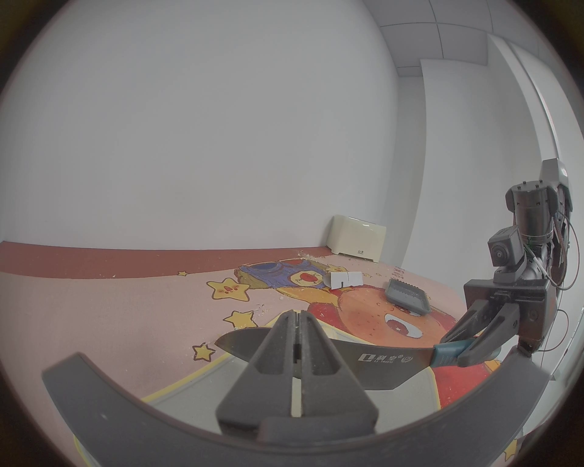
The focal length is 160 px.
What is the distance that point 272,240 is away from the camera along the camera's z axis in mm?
465

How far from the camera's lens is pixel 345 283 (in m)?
0.310

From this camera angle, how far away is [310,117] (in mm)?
417

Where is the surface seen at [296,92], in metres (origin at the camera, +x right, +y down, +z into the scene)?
(0.003, -0.397, 0.349)

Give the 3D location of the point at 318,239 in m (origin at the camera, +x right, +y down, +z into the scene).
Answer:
(0.094, 0.021, 0.636)

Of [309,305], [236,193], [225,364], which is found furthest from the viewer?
[236,193]

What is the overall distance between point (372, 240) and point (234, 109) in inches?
24.90

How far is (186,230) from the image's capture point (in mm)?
279

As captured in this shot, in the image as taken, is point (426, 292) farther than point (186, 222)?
Yes

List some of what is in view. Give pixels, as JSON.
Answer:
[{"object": "blade", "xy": [376, 358]}]

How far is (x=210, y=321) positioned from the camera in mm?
135

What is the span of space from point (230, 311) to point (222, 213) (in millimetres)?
230

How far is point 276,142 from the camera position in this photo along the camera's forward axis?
14.46 inches

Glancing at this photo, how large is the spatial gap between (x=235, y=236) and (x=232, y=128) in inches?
9.64

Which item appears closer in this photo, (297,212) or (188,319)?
(188,319)

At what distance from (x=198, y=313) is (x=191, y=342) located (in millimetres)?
39

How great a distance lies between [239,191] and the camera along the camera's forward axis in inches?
13.46

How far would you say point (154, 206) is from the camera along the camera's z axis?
0.222m
